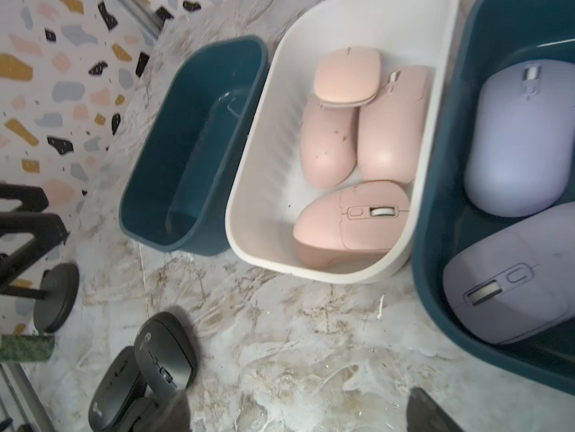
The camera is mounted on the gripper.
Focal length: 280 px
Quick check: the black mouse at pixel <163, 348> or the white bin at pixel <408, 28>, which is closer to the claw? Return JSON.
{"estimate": "black mouse"}
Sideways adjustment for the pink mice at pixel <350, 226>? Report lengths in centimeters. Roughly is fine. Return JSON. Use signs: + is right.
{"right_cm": 4}
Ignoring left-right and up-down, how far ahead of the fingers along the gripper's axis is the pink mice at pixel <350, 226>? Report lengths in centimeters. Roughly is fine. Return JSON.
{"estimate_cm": 14}
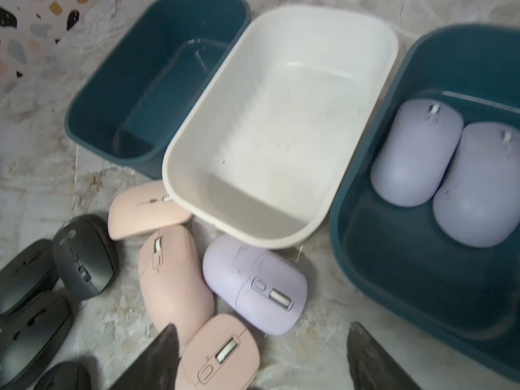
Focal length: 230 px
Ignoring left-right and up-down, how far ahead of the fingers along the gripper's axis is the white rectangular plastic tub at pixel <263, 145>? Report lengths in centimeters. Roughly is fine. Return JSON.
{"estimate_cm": 21}
